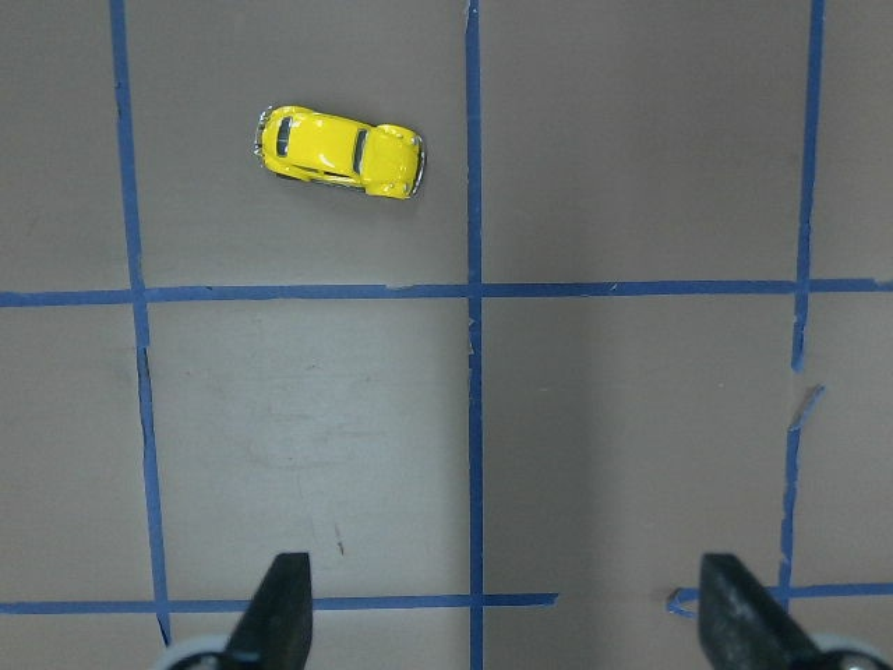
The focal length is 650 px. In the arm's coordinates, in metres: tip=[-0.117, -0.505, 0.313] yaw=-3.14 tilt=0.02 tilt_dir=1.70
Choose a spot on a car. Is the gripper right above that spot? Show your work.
Car: pixel (304, 145)
Spot straight below the gripper: (466, 362)
Gap right in the image: about -0.108 m
Gap up in the image: about 0.153 m
Image right, in the arm's axes = (cos(yaw), sin(yaw)) = (cos(-3.14), sin(-3.14)) = (-1.000, -0.002)
Image up, in the arm's axes = (-sin(yaw), cos(yaw)) = (0.002, -1.000)
Move = gap right * image right + gap up * image up = -0.108 * (-1.000, -0.002) + 0.153 * (0.002, -1.000) = (0.108, -0.153) m
Goal = tip + move = (-0.117, -0.505) + (0.108, -0.153) = (-0.009, -0.658) m
Length of the move = sqrt(0.108^2 + (-0.153)^2) = 0.187 m
Lined up (within 0.02 m)? 0.187 >= 0.02, so no
